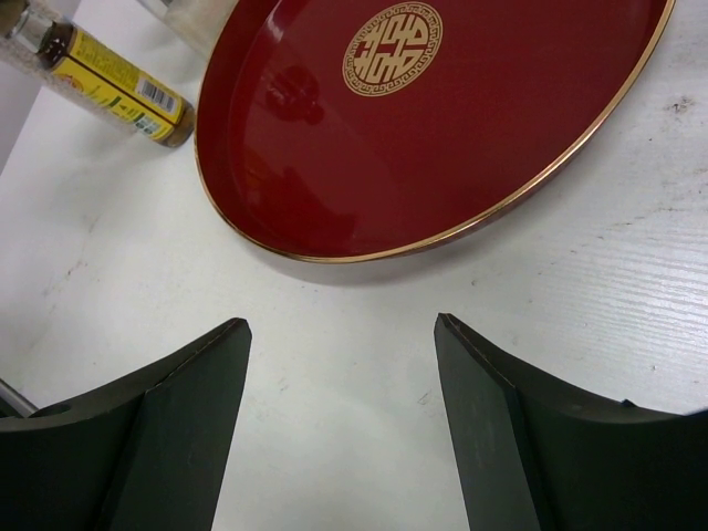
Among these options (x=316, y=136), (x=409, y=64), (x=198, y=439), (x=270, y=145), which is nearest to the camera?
(x=198, y=439)

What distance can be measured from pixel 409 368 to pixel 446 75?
0.165 m

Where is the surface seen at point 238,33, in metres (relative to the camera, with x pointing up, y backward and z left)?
(0.189, -0.345, 0.094)

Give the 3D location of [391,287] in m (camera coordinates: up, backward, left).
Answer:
(-0.009, -0.231, -0.019)

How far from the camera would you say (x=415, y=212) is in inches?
9.04

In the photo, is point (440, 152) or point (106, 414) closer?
point (106, 414)

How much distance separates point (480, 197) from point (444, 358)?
105 mm

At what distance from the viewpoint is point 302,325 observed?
25.3cm

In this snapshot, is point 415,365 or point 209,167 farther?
point 209,167

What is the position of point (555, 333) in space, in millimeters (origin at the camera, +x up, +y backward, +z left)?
(-27, -185, -85)

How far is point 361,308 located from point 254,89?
0.207m

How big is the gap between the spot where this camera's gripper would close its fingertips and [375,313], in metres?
0.084

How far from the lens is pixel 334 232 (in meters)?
0.253

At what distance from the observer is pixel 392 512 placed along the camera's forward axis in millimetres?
197

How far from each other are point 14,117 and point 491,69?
698 millimetres

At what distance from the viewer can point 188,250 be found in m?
0.325

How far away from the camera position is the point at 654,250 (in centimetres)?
17.6

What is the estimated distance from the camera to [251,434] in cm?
24.8

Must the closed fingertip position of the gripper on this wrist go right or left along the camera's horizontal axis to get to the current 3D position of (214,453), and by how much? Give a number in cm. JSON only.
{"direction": "left", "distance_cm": 3.1}

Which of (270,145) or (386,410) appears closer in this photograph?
(386,410)

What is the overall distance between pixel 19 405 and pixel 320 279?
1.040 feet

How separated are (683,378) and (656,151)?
0.096m

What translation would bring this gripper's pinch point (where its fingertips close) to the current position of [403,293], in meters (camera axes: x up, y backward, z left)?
(0.007, -0.078, -0.030)

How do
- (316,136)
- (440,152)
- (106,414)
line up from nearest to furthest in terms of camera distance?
(106,414) → (440,152) → (316,136)

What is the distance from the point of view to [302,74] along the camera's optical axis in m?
0.313

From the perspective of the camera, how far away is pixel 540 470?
66mm

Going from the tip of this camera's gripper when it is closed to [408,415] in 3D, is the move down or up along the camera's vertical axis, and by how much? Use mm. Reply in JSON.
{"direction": "down", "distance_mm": 50}
